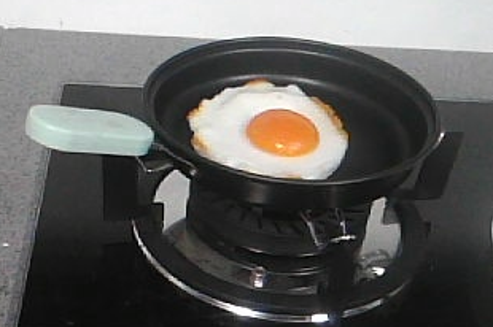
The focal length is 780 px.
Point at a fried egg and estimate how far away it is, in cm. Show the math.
Position in the image: (260, 126)
Endpoints: (188, 115), (346, 141)
Span in pixels = √((346 − 188)² + (141 − 115)²) = 160 px
True span ≈ 9.1 cm
Depth = focal length × true span / span in pixels = 780 × 9.1 / 160 = 44.4 cm
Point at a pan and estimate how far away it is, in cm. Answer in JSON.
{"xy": [387, 110], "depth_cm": 46.4}
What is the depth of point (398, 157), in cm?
43.1
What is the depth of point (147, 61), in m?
0.658
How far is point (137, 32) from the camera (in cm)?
69.8
